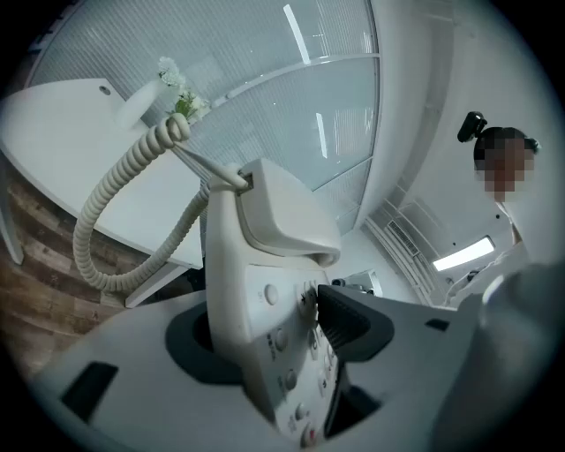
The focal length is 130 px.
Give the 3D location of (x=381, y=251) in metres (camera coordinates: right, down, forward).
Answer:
(2.565, 0.691, 2.975)

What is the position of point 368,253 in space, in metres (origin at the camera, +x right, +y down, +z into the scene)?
(2.191, 0.750, 3.043)

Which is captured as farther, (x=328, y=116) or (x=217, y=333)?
(x=328, y=116)

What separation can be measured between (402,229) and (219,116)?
3659mm

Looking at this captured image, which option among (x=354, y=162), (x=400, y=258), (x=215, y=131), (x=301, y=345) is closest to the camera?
(x=301, y=345)

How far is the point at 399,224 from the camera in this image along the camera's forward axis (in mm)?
2625

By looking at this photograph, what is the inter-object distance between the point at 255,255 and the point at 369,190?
252.2 centimetres

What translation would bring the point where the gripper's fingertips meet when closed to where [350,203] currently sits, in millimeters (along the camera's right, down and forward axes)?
(1106, -408, 1962)

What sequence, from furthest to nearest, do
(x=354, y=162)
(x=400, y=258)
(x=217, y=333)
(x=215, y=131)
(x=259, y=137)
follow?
(x=400, y=258), (x=354, y=162), (x=259, y=137), (x=215, y=131), (x=217, y=333)

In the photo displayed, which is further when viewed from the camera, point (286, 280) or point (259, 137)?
point (259, 137)

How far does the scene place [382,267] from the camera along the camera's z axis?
280.9 cm

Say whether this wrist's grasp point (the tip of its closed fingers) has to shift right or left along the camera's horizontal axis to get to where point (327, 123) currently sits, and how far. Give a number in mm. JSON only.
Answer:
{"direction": "right", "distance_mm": 323}

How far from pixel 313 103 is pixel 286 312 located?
106.9cm

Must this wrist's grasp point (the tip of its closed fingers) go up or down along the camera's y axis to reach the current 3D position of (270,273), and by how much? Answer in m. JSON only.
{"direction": "up", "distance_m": 0.030}

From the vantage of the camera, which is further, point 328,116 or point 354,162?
point 354,162

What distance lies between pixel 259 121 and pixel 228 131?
190 mm

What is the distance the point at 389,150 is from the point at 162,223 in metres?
2.350

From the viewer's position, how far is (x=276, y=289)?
6.2cm

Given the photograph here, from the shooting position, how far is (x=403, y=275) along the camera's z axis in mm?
2575

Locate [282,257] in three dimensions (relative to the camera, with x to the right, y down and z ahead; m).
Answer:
(-0.001, 0.019, 0.074)

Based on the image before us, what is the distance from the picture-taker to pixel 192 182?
1.993 ft

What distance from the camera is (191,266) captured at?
1.201 ft

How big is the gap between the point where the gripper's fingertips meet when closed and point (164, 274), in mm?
520

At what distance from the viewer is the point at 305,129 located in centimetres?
82.0

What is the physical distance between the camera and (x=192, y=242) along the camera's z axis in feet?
1.360

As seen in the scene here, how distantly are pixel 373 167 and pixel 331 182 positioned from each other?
770 millimetres

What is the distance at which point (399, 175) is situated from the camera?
2.180 m
